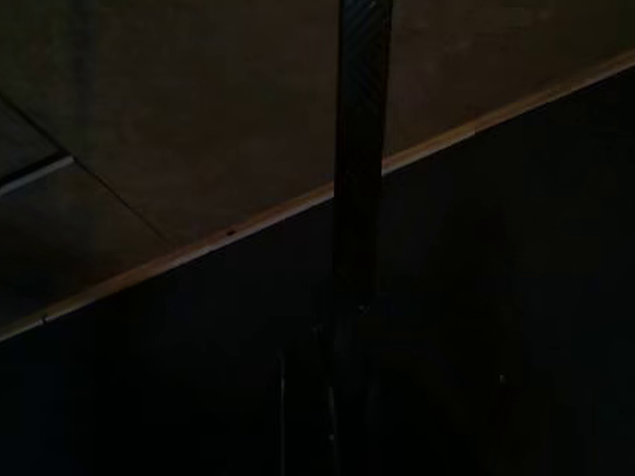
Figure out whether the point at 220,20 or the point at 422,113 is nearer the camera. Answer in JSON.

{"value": "point at 220,20"}

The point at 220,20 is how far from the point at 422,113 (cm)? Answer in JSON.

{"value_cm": 28.3}

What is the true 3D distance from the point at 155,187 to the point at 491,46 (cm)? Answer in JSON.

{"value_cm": 31.1}

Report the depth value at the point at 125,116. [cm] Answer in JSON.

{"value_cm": 39.9}

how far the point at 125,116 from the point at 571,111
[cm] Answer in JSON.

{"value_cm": 55.6}

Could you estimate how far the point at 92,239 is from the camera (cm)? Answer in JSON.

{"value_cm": 53.8}

